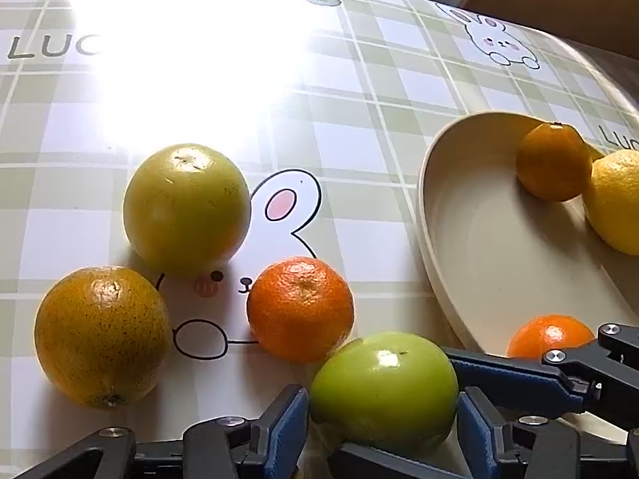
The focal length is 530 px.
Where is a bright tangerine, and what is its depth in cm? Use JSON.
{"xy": [301, 310], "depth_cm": 16.7}
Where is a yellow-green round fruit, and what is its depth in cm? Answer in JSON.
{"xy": [186, 209], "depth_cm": 15.8}
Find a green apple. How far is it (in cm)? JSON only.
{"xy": [385, 390], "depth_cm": 13.9}
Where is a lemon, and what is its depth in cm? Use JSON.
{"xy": [632, 202], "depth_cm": 26.0}
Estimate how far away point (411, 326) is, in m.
0.21
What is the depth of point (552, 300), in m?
0.25
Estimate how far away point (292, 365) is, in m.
0.18
